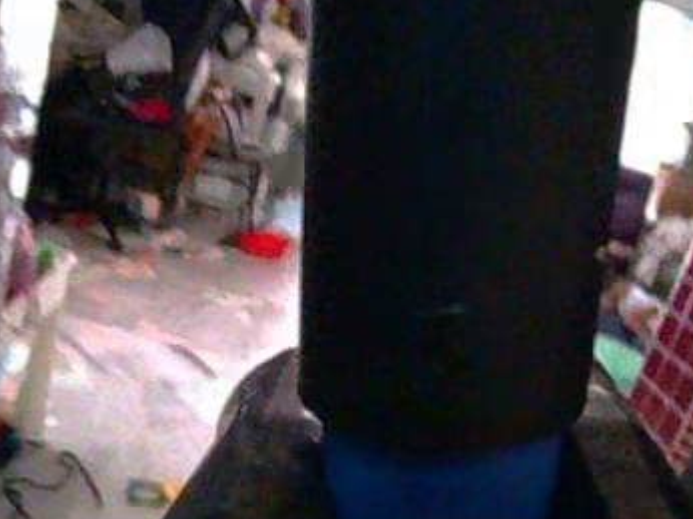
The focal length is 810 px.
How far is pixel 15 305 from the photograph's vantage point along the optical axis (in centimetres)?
110.5

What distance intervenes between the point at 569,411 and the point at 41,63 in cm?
93.3

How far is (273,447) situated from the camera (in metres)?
0.07

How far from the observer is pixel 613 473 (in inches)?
2.53

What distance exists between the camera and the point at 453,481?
0.200 ft

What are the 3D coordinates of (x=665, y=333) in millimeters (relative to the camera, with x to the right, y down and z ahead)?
(396, 93, 1004)

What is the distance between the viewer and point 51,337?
1.37 meters

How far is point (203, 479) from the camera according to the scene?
0.214ft

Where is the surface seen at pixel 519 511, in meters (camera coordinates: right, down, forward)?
(0.014, 0.020, 0.063)

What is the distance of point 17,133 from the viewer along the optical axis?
858 mm

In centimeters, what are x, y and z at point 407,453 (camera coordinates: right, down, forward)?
(0.5, 1.5, 6.1)

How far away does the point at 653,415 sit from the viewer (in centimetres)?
98.7

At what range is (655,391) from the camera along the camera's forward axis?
99.3cm
